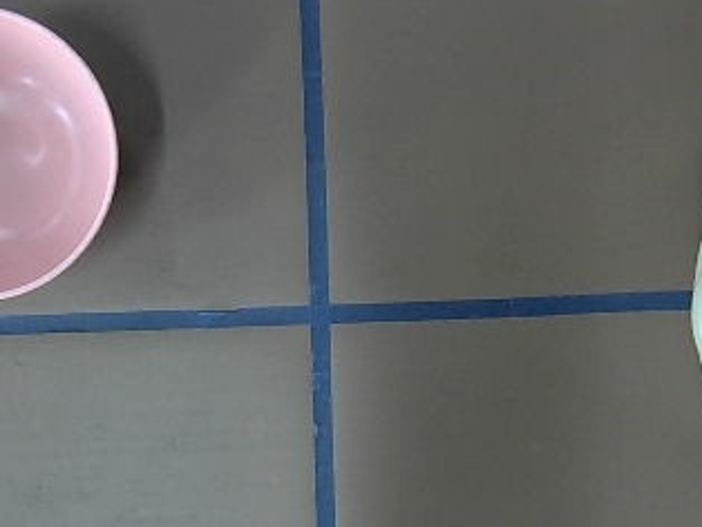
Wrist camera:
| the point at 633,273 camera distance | 534 mm |
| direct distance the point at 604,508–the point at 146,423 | 242 mm |
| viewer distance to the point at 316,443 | 532 mm |
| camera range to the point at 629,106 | 532 mm |
